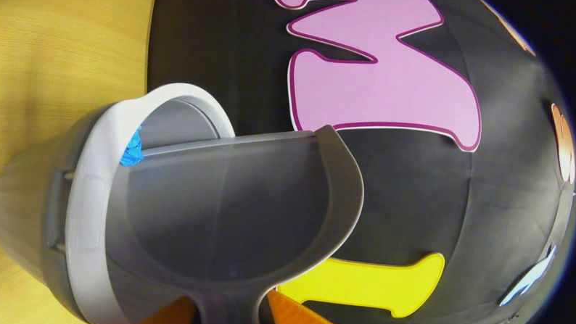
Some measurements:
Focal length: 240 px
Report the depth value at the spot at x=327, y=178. The depth is 18.3 centimetres.
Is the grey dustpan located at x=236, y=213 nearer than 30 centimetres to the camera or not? Yes
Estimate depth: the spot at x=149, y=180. Maybe 16.6 centimetres.
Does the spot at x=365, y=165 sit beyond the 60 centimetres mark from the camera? No
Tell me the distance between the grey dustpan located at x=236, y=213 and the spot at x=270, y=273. Just about 5.5 centimetres.
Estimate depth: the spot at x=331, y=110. The spot at x=331, y=110 sits about 33.3 centimetres away.
